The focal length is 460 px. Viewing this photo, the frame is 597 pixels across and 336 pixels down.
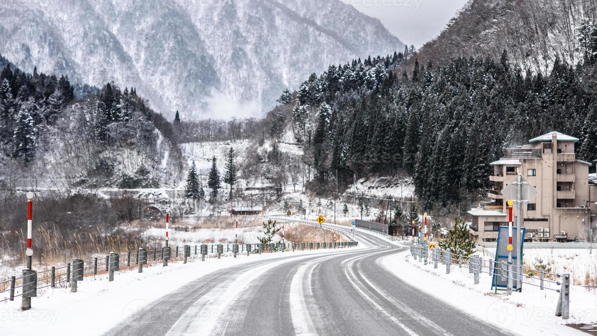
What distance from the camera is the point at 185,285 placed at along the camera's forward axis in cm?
1525

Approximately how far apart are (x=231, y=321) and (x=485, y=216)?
57.9 metres

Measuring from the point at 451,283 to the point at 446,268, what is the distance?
8.63 feet

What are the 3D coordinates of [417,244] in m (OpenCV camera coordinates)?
(7.70, 4.97, 29.88)

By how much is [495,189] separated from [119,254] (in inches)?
2409

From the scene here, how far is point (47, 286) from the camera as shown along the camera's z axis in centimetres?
1377

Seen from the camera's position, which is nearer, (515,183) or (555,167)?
(515,183)

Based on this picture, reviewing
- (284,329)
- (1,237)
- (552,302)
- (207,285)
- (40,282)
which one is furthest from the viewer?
(1,237)

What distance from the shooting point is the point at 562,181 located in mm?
62875

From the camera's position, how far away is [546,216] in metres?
62.1

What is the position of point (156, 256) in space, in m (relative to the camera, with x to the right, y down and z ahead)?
(-7.88, 4.92, 25.69)

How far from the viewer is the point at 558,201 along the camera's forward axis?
62844 mm

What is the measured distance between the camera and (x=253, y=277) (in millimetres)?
17781

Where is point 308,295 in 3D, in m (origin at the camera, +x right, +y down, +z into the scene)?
(0.28, 3.50, 12.75)

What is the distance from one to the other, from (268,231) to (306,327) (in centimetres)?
3932

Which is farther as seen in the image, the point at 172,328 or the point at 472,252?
the point at 472,252

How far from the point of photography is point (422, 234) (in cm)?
2797

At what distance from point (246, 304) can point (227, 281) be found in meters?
5.40

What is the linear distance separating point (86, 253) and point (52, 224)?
102 ft

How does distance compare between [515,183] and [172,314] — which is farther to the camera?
[515,183]

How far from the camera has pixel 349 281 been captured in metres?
16.3

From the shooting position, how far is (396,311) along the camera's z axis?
10.2 metres

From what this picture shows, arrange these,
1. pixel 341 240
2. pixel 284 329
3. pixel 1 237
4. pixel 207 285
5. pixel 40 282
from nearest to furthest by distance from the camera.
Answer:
1. pixel 284 329
2. pixel 207 285
3. pixel 40 282
4. pixel 1 237
5. pixel 341 240
